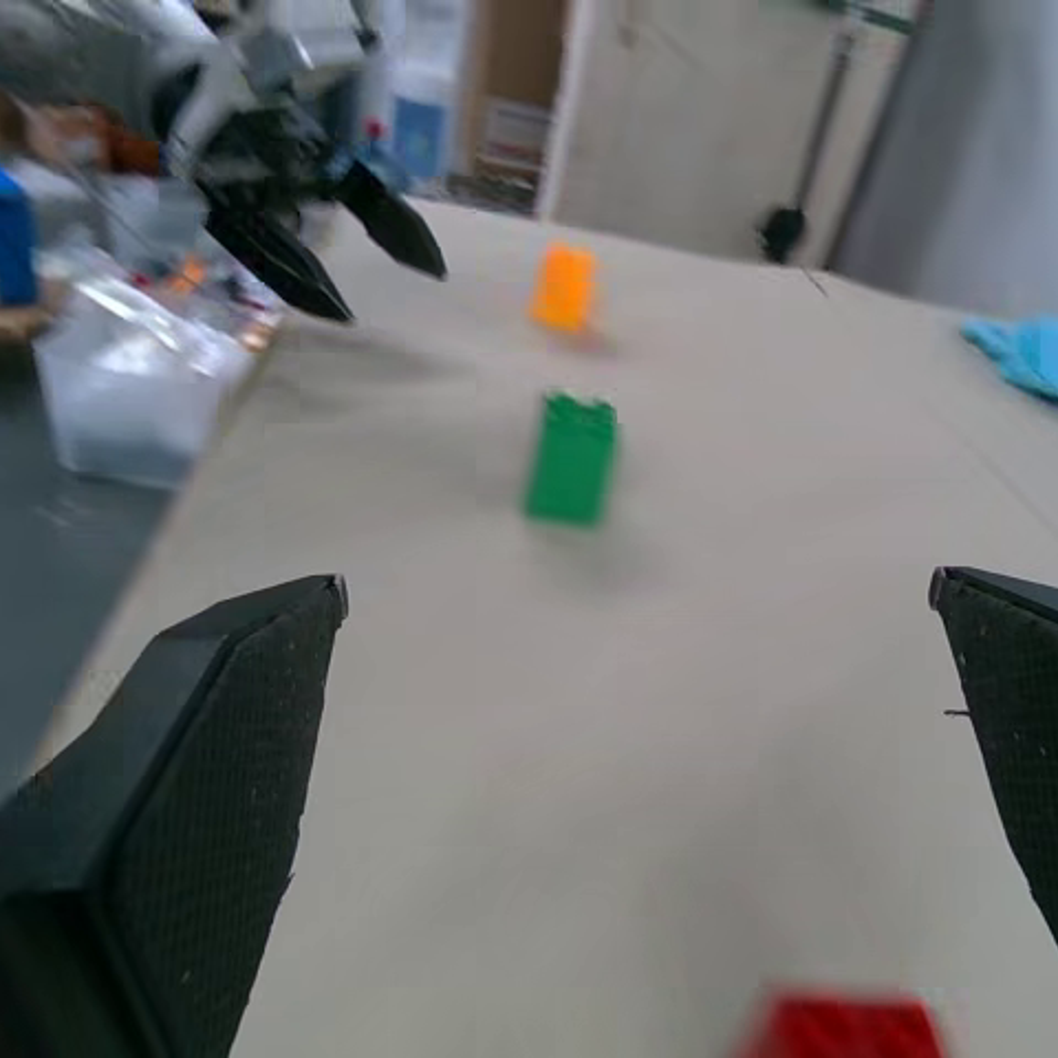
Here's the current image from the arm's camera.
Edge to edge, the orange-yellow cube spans 1.3 in.
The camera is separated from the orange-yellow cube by 20.4 in.
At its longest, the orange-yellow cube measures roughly 2.0 in.
